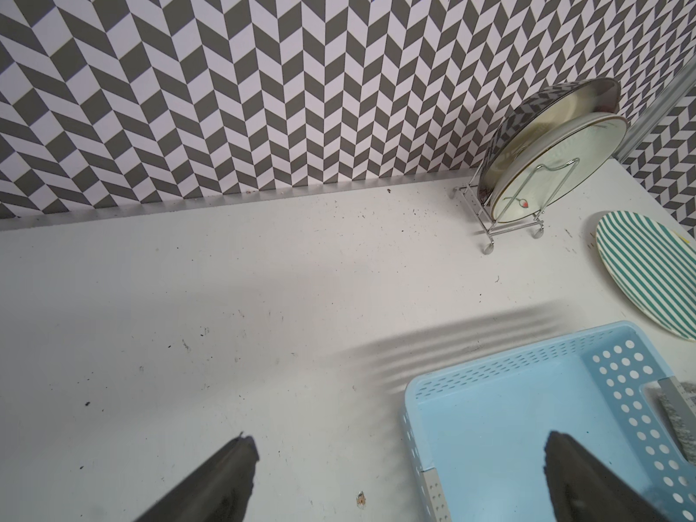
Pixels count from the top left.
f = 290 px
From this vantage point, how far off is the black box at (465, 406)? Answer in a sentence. I can't spot any black box.
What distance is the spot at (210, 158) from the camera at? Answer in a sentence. It's 40.9 cm away.
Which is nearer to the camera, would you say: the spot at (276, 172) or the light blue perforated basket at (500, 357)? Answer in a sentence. It's the light blue perforated basket at (500, 357).
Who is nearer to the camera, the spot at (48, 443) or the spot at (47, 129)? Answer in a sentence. The spot at (48, 443) is closer to the camera.
